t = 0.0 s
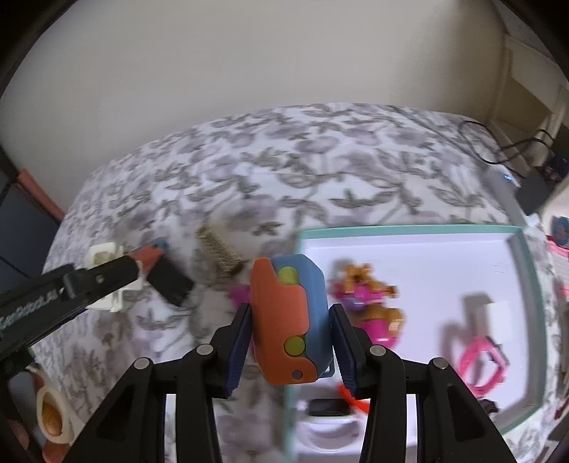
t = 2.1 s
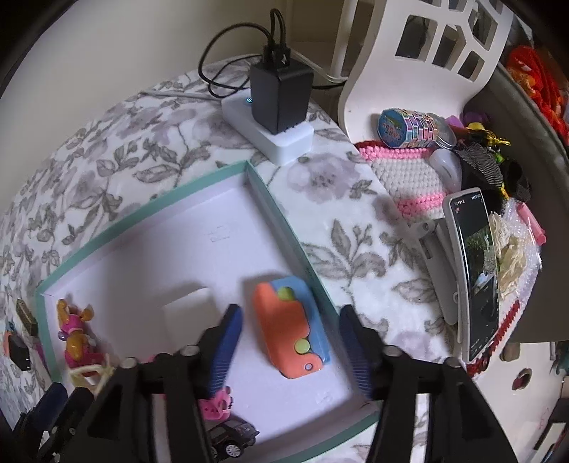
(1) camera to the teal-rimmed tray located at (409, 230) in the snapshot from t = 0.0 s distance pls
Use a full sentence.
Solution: The camera is 19.7 cm from the teal-rimmed tray located at (409, 230) in the snapshot from t = 0.0 s.
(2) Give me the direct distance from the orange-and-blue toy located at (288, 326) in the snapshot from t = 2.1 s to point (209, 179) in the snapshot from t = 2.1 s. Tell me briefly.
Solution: 13.4 cm
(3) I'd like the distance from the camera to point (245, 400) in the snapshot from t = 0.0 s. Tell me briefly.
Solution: 17.3 cm or so.
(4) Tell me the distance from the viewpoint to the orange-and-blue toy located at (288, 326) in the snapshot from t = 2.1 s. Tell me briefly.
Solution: The depth is 14.2 cm.
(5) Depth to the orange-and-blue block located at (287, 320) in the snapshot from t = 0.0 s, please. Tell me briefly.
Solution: 10.5 cm from the camera.
